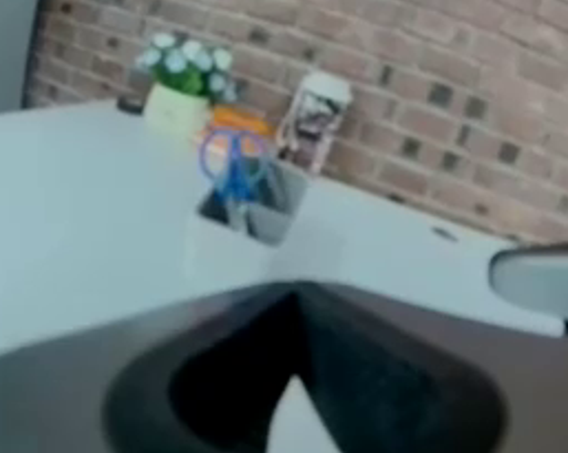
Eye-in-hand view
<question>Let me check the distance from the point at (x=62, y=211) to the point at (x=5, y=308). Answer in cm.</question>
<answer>13.2 centimeters</answer>
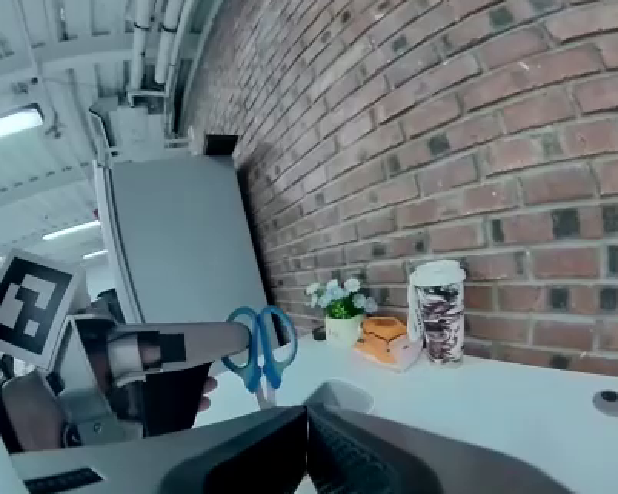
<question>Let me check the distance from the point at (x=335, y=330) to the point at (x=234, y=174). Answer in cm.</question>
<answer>76.5 centimeters</answer>
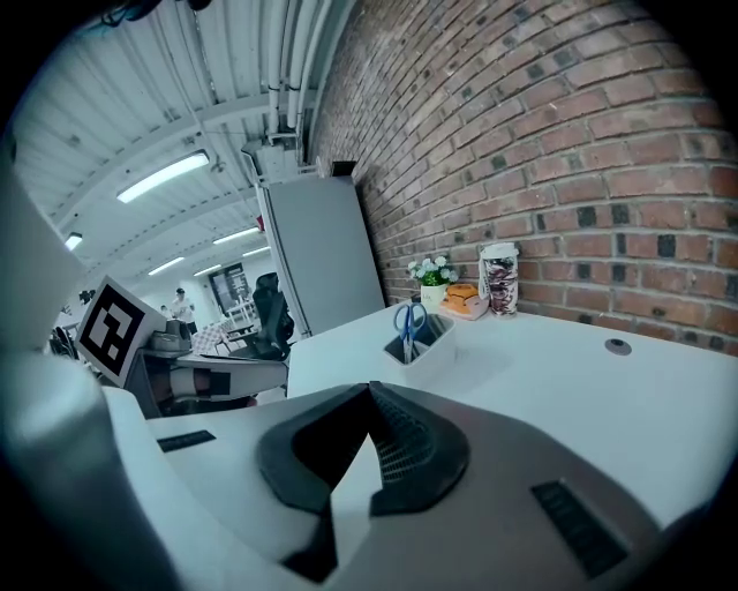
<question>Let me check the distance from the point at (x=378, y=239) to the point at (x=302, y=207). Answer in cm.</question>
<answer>46.8 centimeters</answer>
